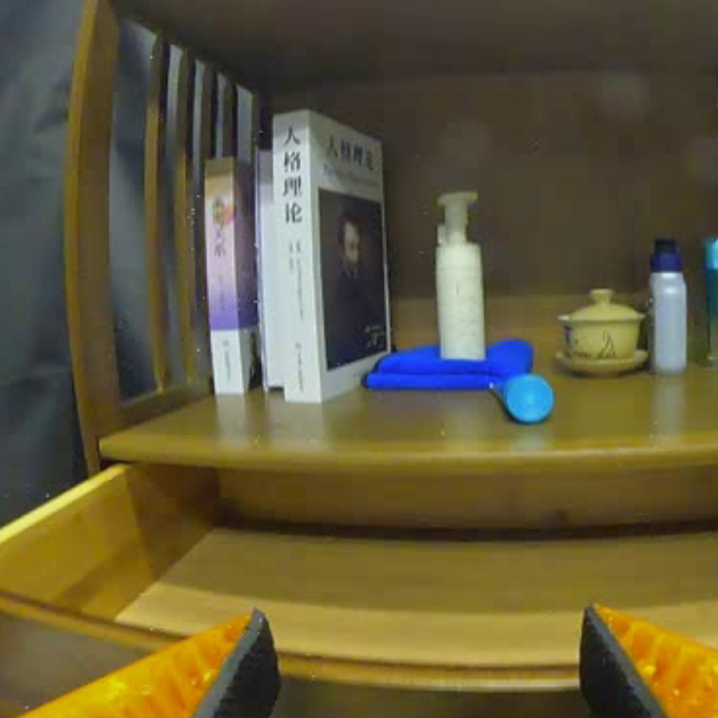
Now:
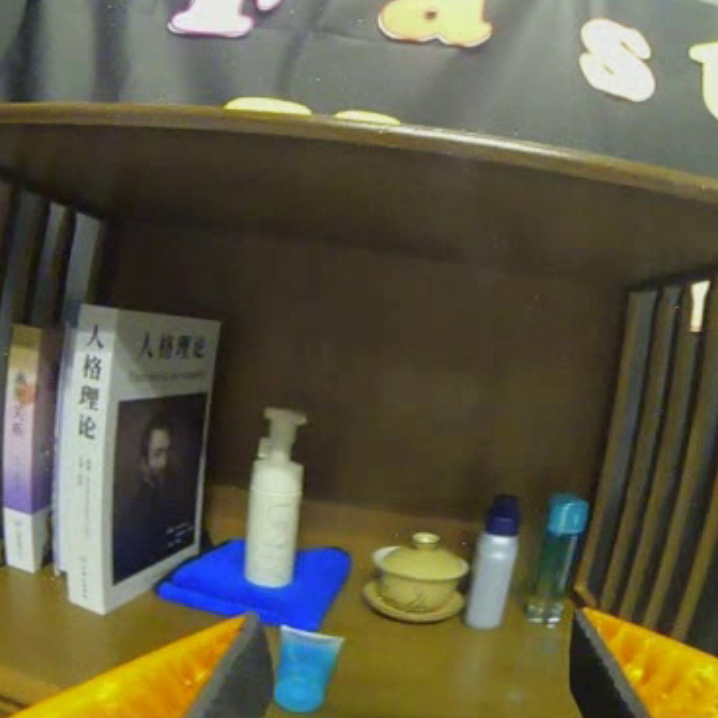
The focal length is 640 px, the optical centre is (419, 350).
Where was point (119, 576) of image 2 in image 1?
[332, 363]
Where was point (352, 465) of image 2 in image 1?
[519, 259]
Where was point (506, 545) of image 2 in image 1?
[675, 282]
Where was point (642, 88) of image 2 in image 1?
out of view
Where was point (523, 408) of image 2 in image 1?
[659, 188]
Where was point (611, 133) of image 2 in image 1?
out of view
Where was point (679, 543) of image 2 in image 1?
out of view
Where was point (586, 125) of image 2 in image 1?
out of view
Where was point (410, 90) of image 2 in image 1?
out of view
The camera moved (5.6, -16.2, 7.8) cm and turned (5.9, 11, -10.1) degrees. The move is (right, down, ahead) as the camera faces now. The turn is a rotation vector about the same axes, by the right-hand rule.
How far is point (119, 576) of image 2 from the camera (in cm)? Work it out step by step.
Same point in image 1: (332, 363)
Lens distortion: too large to triangulate
Depth by eye ≈ 43.0 cm
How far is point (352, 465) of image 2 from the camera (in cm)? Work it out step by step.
Same point in image 1: (519, 259)
Lens distortion: too large to triangulate
Depth by eye ≈ 62.1 cm
